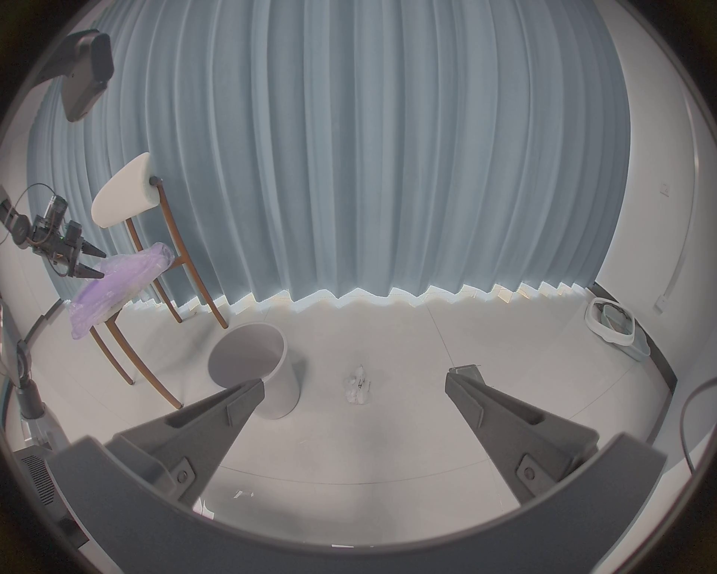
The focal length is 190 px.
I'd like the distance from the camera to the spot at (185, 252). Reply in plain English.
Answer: The spot at (185, 252) has a depth from the camera of 21.7 inches.
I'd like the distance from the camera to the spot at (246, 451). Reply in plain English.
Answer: The spot at (246, 451) has a depth from the camera of 15.3 inches.
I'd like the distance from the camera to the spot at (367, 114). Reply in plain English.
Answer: The spot at (367, 114) has a depth from the camera of 20.5 inches.
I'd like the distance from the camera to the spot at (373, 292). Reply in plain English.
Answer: The spot at (373, 292) has a depth from the camera of 36.1 inches.
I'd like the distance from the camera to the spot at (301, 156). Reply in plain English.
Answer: The spot at (301, 156) has a depth from the camera of 24.1 inches.
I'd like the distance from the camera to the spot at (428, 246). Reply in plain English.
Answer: The spot at (428, 246) has a depth from the camera of 29.7 inches.
